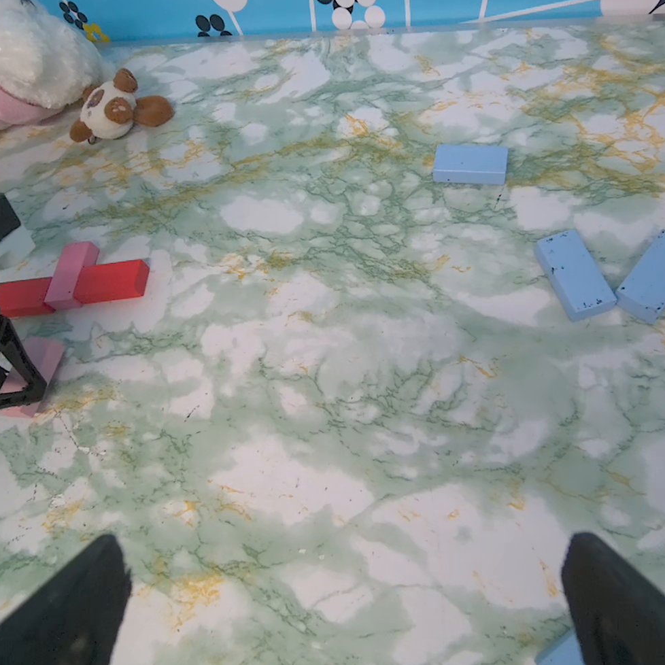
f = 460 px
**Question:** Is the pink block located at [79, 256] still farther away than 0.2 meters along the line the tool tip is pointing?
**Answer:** Yes.

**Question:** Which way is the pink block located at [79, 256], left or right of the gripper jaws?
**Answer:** Left.

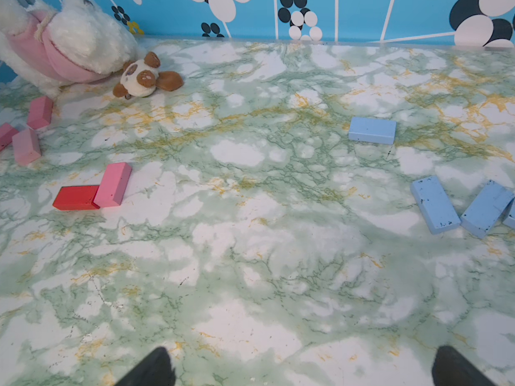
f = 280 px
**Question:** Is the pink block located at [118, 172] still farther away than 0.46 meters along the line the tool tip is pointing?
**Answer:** No.

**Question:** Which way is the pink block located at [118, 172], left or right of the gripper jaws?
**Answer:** Left.

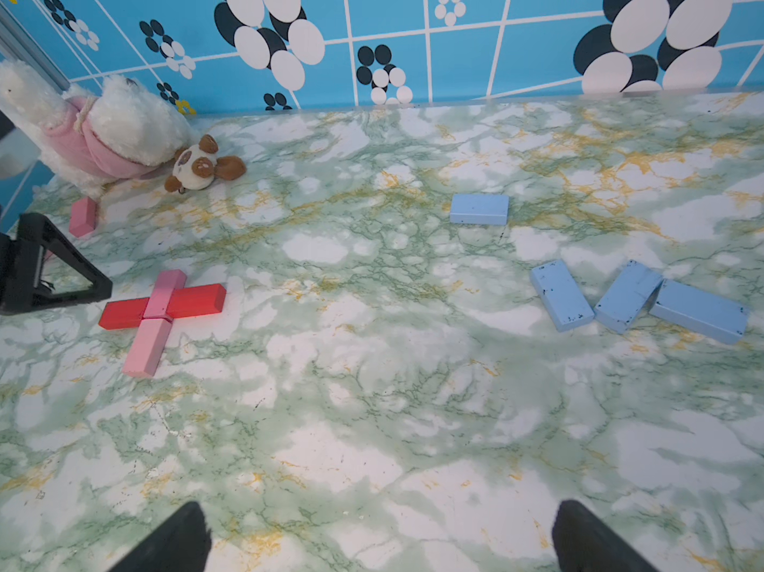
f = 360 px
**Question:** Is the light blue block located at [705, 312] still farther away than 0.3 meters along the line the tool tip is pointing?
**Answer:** No.

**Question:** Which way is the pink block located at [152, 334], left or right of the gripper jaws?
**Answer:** Left.

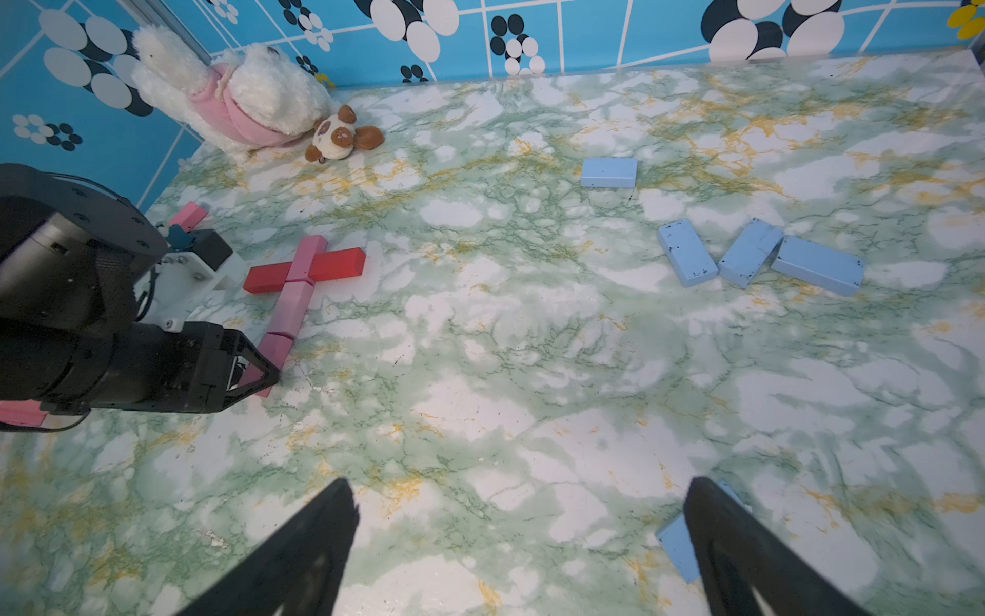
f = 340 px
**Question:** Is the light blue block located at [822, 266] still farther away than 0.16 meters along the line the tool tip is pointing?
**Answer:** Yes.

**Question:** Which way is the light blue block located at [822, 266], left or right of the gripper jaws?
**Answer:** Right.

